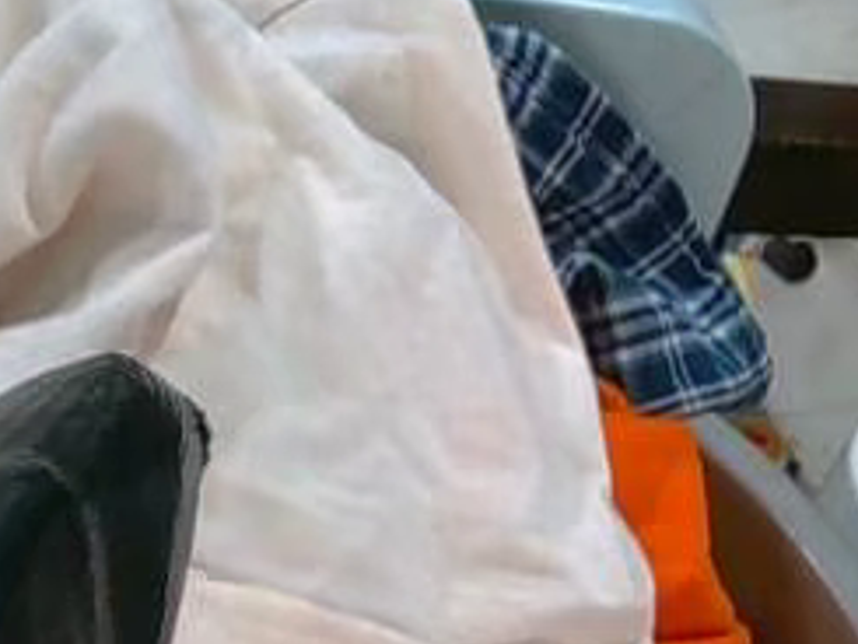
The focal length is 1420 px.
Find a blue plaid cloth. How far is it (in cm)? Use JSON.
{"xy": [670, 334], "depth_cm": 34.4}
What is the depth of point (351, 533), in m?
0.188
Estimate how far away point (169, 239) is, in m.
0.179
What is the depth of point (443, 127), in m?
0.245
